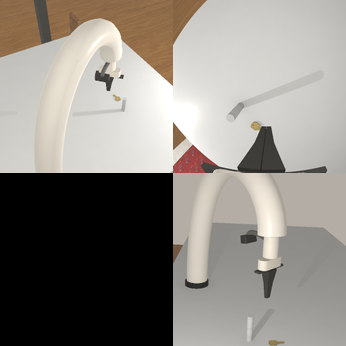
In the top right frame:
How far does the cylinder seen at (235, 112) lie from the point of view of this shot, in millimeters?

205 mm.

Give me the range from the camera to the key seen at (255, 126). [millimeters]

266 mm.

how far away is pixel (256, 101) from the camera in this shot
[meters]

0.26 m.

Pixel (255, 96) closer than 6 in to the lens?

No.

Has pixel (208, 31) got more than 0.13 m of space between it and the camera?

Yes.

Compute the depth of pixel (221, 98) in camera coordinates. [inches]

11 in.

